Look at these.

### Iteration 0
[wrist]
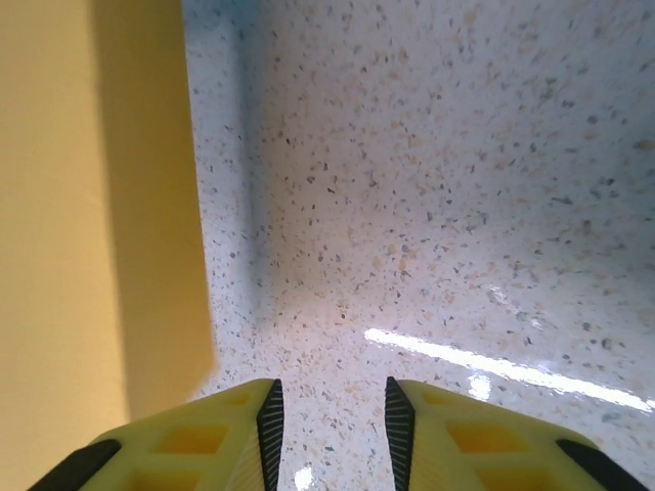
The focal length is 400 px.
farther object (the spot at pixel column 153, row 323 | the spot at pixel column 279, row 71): the spot at pixel column 279, row 71
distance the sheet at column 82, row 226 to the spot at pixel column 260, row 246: 105 mm
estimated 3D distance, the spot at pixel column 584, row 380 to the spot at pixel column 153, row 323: 130 mm

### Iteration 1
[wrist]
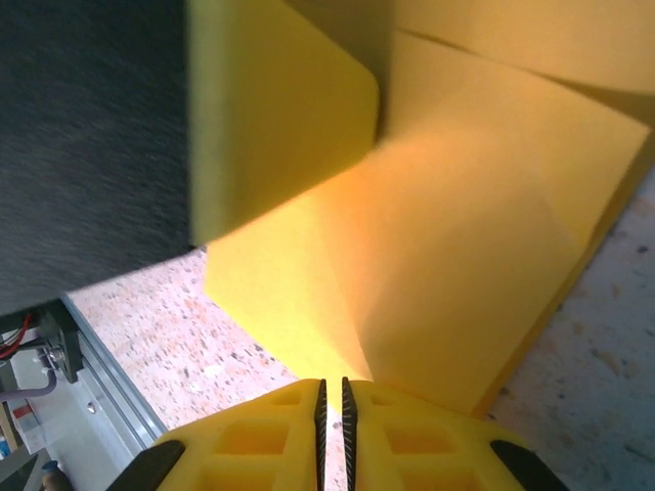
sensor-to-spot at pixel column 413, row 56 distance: 69 mm
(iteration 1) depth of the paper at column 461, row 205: 71 mm
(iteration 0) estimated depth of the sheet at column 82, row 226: 102 mm
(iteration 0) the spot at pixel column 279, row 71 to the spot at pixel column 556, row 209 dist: 125 mm
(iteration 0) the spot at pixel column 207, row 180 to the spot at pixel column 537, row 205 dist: 167 mm
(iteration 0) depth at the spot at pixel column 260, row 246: 203 mm
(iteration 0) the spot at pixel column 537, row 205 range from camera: 120 mm
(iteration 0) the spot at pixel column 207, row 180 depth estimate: 221 mm
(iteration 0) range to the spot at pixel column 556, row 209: 117 mm
